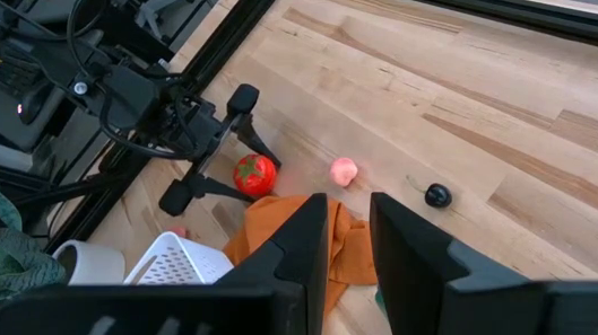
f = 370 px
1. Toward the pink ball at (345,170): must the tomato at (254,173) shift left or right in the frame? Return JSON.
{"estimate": "right"}
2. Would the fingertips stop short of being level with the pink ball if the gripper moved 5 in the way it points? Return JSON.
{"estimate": true}
